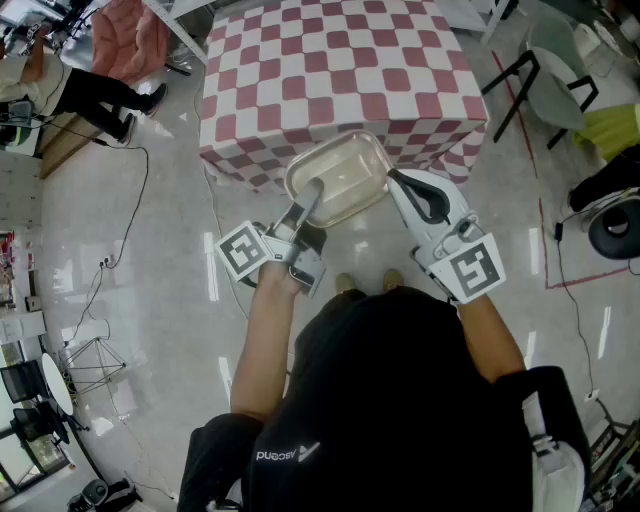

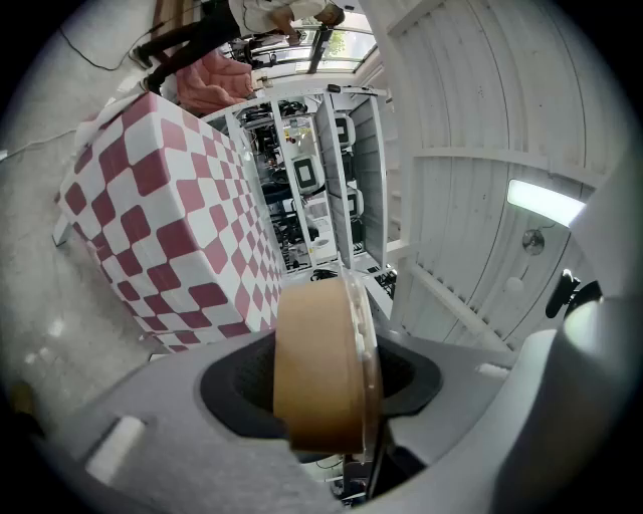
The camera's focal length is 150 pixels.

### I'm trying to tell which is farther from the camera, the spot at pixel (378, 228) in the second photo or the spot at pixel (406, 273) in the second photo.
The spot at pixel (406, 273) in the second photo.

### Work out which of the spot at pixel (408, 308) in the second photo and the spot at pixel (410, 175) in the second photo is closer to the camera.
The spot at pixel (410, 175) in the second photo.

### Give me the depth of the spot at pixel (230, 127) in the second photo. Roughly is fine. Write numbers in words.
Ninety-five centimetres.

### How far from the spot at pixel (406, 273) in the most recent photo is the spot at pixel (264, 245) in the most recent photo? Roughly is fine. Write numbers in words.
Three hundred forty-one centimetres.

